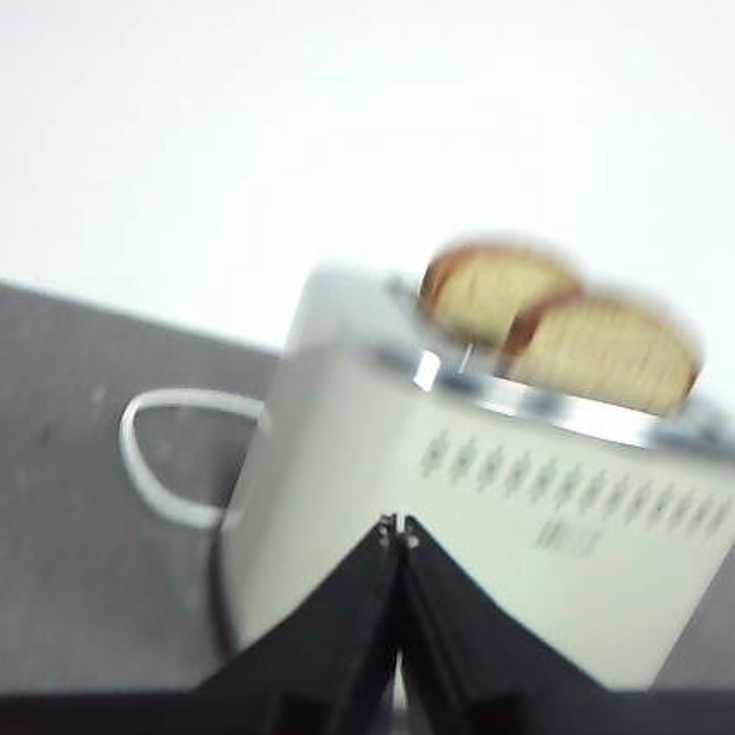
Which side of the photo is the bread located at (604, 352) not on, right or left? -> left
If you stood in front of the camera facing into its lens, which hand would be on the side of the toaster located at (522, 522): right or left? -> left
Are both of these false from the camera's view: 'the bread located at (604, 352) is right of the gripper' and 'the gripper is left of the bread located at (604, 352)'? -> no
Taking the top-left corner as the origin, which would have the maximum y pixel coordinate, the bread located at (604, 352) or the toaster located at (522, 522)? -> the toaster
Sweeping sideways from the photo's centre, which direction gets you to the edge without ever passing the toaster located at (522, 522), right or left? -> left
